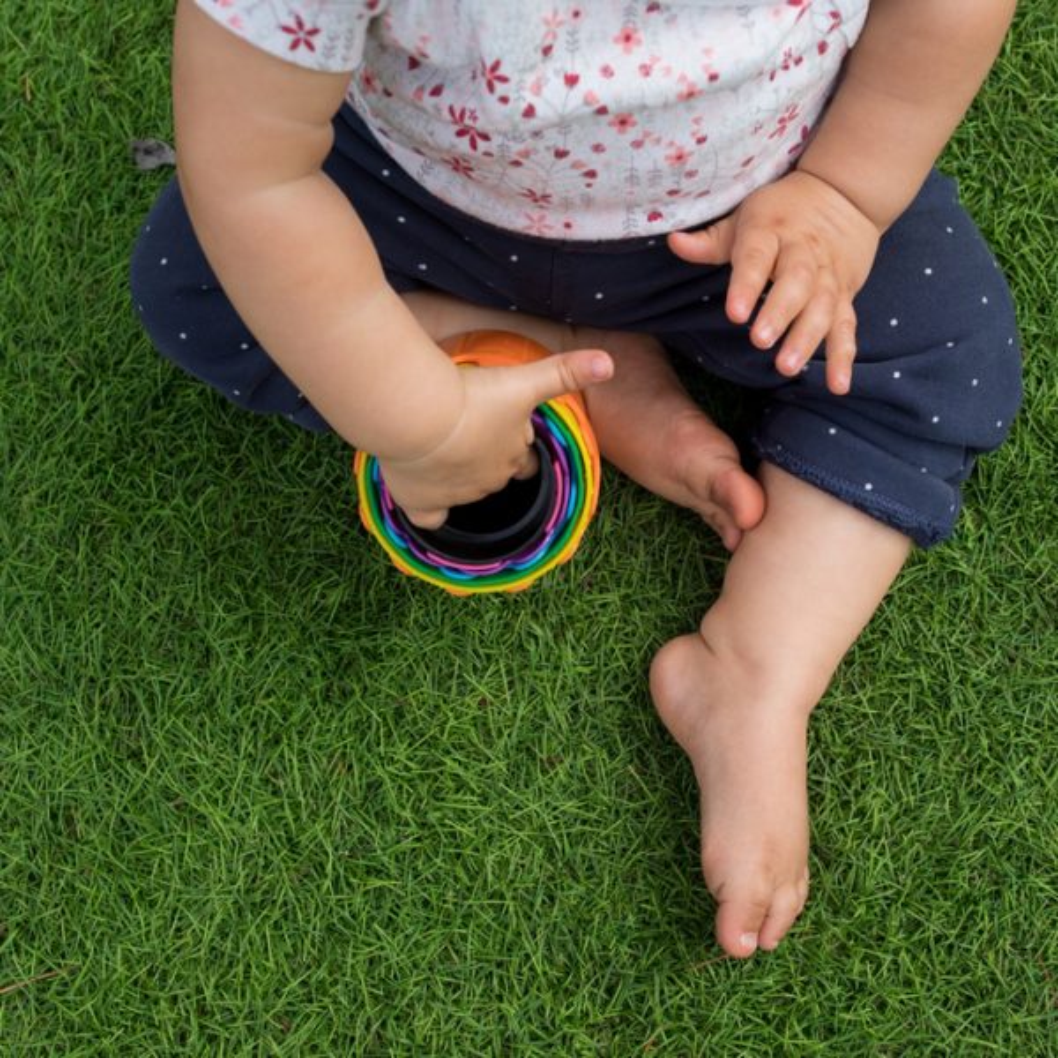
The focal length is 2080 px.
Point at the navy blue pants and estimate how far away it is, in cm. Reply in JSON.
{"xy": [669, 298], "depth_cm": 72.7}
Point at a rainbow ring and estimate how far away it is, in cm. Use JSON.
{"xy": [505, 515], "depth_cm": 77.0}
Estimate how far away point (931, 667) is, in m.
0.785
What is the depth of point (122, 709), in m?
0.800
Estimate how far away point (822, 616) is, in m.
0.751
